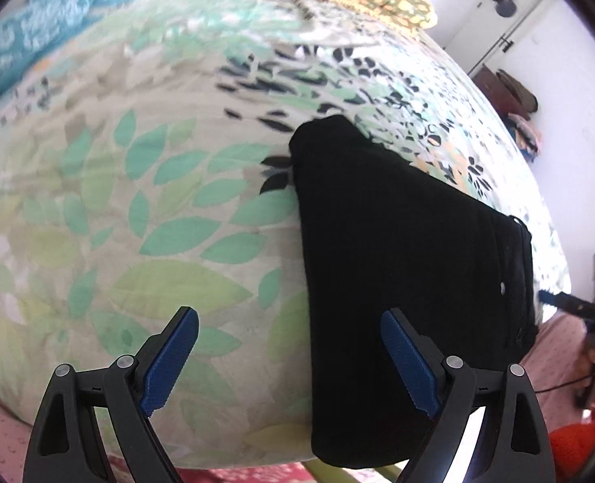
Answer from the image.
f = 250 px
What's the z-distance of the bed at pixel column 138, row 200 from the camera (millimetres)?

160 mm

What's the z-distance of the spot at column 330, row 93 from the camera (millimetres)?

308 mm

What's the z-distance of the spot at column 390, row 83 from the camera (millimetres)?

390 mm

